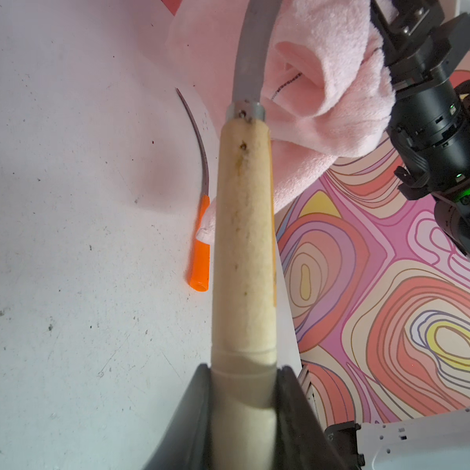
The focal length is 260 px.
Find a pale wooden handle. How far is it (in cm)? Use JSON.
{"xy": [244, 348], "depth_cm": 7.7}
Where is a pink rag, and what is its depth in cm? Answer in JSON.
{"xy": [328, 96], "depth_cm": 17.7}
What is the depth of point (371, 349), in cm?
67.0
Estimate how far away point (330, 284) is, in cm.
71.8
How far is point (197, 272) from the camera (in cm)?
34.8
